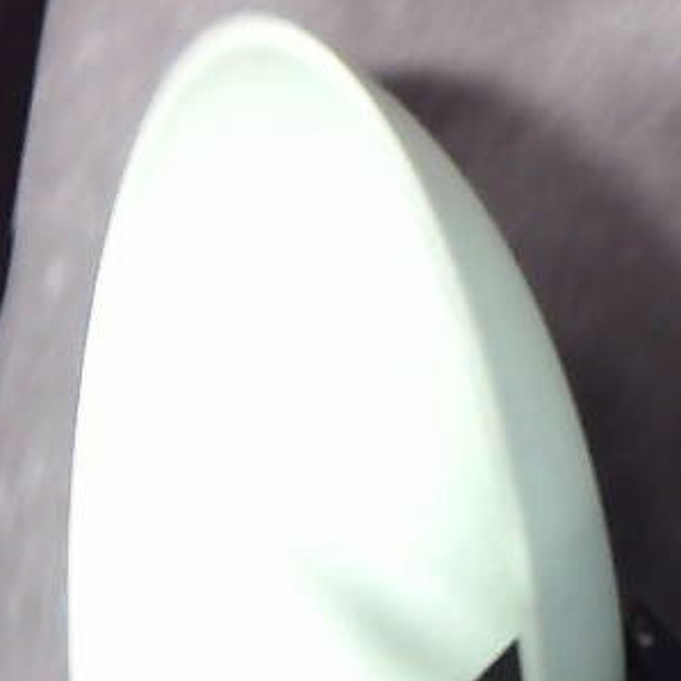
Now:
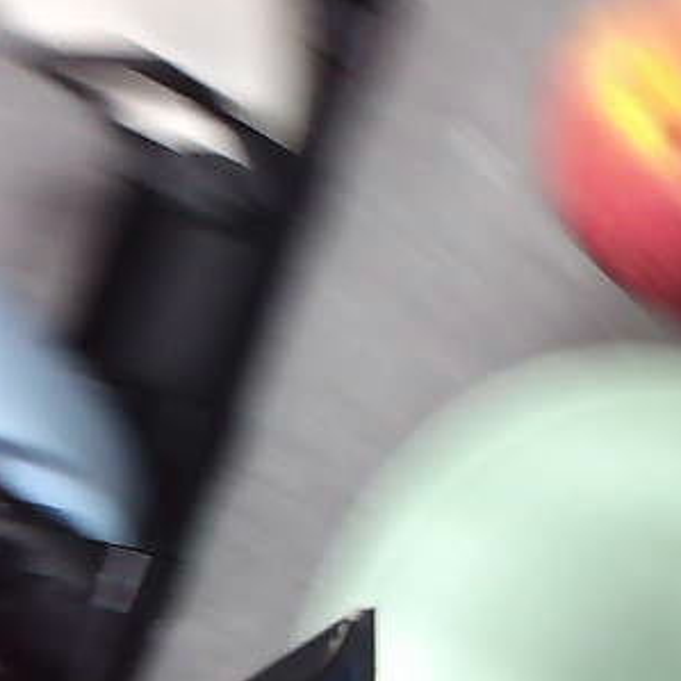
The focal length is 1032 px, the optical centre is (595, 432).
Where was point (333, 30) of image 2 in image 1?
out of view
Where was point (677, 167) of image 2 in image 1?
out of view
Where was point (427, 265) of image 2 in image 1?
out of view
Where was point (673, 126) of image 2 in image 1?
out of view
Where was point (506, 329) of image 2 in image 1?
hidden
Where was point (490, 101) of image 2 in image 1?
out of view
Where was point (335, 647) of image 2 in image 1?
on the gripper
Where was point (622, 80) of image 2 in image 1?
out of view
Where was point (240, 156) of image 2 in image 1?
out of view
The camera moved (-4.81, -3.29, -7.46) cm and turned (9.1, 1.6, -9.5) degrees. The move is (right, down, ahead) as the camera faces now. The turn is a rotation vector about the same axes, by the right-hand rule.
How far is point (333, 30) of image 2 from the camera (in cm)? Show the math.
Match in image 1: out of view, so can't triangulate
Depth by eye ≈ 38.4 cm
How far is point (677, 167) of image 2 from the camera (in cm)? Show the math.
Match in image 1: out of view, so can't triangulate
Depth by eye ≈ 22.6 cm
